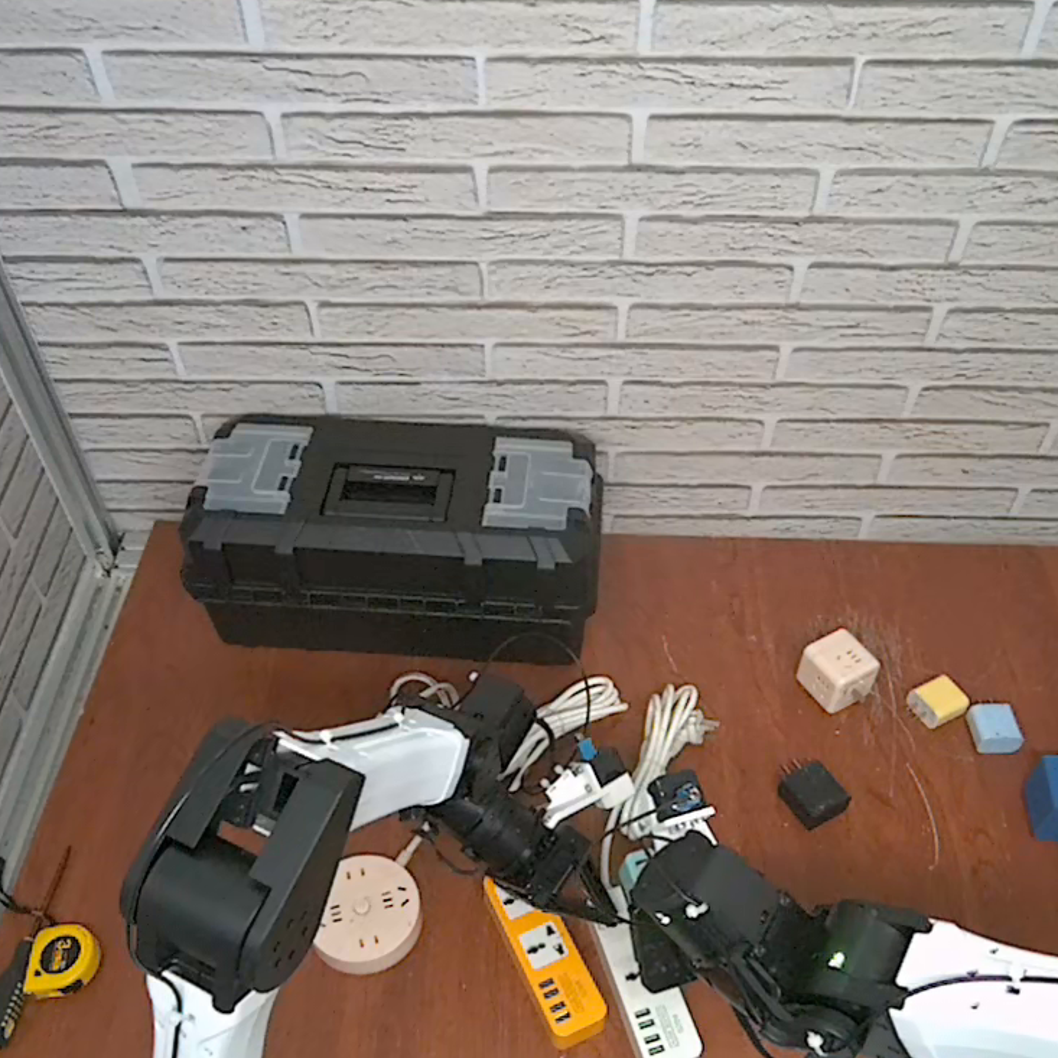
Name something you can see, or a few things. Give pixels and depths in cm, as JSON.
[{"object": "black plastic toolbox", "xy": [380, 540], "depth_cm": 100.0}]
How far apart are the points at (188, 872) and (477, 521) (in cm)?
52.7
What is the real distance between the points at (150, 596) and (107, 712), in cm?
15.9
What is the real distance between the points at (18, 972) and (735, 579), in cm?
81.9
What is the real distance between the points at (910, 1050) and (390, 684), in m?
0.652
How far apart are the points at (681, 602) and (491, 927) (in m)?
0.438
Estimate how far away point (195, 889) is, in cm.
55.2
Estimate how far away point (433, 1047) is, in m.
0.871
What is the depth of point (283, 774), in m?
0.596
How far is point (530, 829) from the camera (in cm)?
85.7
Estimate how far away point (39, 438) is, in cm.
111.1
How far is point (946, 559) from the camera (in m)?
1.235
